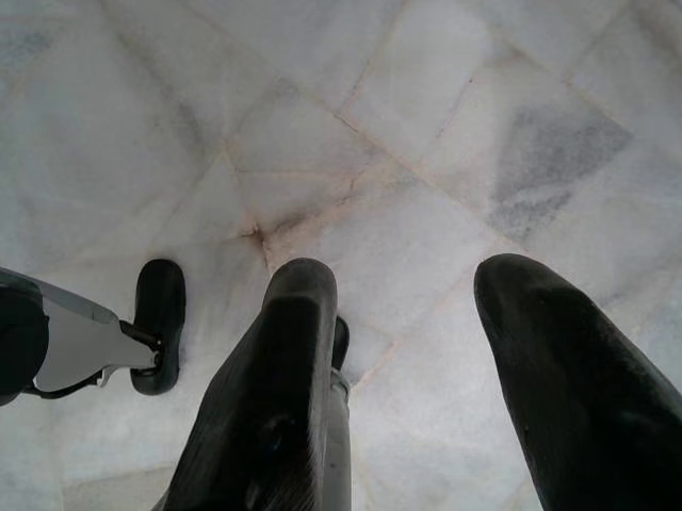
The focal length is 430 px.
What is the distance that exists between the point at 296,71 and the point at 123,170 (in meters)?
0.296

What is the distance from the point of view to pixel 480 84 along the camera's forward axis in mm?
645

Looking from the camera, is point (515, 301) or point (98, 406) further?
point (98, 406)

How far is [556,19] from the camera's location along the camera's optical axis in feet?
2.131

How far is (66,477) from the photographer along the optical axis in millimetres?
643

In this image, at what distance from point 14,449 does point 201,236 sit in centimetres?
42.5

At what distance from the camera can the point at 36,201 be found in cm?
63.3

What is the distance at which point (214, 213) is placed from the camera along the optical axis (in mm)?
637

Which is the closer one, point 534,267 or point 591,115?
point 534,267

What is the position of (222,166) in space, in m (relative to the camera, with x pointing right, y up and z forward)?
(-0.177, 0.124, 0.637)

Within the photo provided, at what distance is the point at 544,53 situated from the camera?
648 mm

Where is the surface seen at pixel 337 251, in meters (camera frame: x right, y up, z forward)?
(-0.007, -0.002, 0.641)

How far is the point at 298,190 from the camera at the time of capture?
64.0 centimetres

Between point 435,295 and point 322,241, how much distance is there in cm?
18.6

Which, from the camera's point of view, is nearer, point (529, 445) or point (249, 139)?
point (529, 445)

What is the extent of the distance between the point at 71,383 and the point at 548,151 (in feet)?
2.188

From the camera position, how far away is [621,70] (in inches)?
25.53

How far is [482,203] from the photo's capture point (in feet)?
2.111

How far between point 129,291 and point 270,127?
32.1 centimetres

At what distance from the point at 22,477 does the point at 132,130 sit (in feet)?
1.780

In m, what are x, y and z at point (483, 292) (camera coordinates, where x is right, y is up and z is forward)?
(0.033, -0.010, 0.100)
